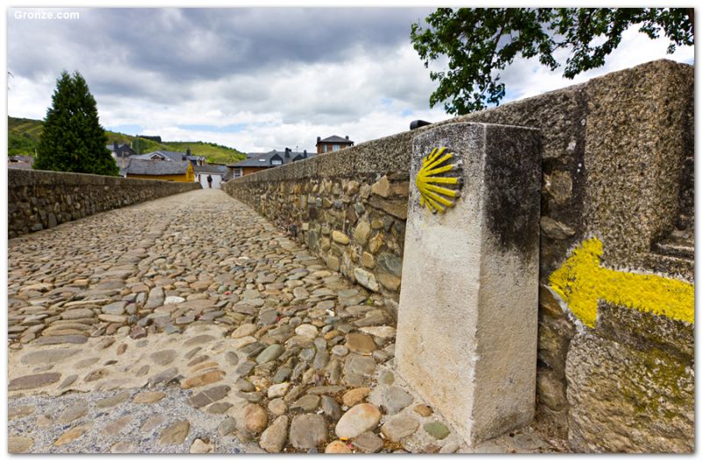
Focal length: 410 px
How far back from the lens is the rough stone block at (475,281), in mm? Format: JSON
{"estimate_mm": 1270}
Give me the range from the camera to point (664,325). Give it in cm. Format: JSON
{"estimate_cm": 106}
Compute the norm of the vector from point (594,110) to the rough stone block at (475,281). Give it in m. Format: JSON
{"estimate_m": 0.60}
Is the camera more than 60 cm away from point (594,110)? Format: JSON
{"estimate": true}
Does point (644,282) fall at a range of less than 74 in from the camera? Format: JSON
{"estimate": true}
